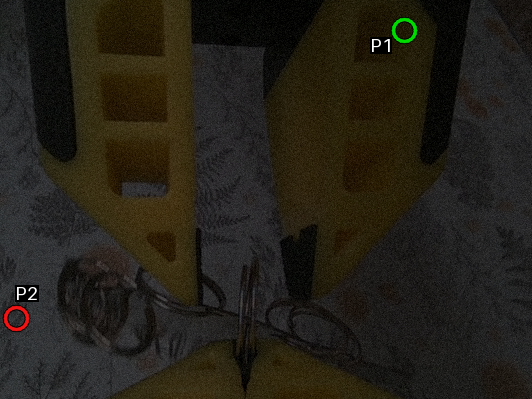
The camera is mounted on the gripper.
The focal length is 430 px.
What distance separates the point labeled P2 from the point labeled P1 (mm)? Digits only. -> 306
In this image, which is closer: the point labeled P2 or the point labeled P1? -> point labeled P1
